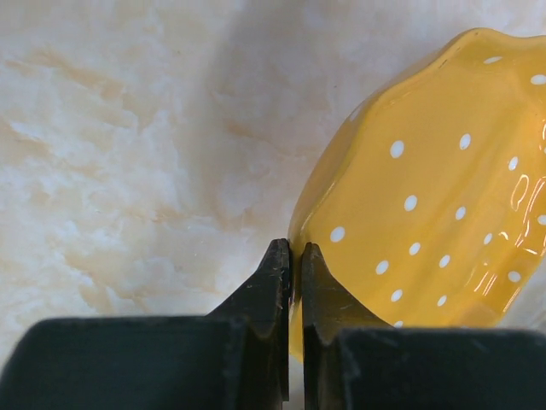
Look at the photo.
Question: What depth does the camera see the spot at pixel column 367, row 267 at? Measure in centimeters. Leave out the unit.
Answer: 17.4

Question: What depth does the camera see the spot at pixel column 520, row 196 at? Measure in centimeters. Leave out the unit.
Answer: 20.9

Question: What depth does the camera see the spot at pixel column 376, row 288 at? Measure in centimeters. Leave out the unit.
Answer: 18.3

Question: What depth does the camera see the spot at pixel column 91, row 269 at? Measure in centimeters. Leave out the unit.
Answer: 24.6

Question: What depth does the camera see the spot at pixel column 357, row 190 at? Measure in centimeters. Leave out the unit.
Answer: 15.4

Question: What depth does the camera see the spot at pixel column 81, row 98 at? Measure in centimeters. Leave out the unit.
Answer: 22.5

